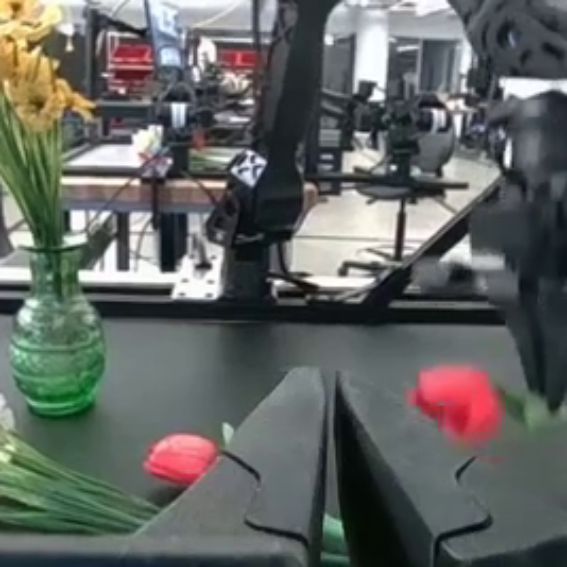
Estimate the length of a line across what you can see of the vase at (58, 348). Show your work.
Physical size ≈ 12.7 cm
Edges: (58, 247), (58, 415)
Size in pixels = 415 − 247 = 168 px
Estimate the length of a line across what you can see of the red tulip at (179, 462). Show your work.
Physical size ≈ 3.2 cm
Edges: (173, 483), (189, 433)
Size in pixels = √((189 − 173)² + (483 − 433)²) = 52 px
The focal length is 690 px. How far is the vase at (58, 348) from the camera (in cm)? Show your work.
Depth = focal length × physical size ÷ size in pixels = 690 × 12.7 ÷ 168 = 52.2 cm
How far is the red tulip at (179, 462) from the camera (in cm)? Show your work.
Depth = focal length × physical size ÷ size in pixels = 690 × 3.2 ÷ 52 = 42.5 cm
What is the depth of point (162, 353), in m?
0.65
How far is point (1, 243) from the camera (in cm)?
403.4
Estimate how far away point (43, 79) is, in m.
0.44
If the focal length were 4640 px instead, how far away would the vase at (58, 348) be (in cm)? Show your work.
Depth = focal length × physical size ÷ size in pixels = 4640 × 12.7 ÷ 168 = 350.8 cm
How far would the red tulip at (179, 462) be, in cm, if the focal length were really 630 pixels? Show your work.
Depth = focal length × physical size ÷ size in pixels = 630 × 3.2 ÷ 52 = 38.8 cm
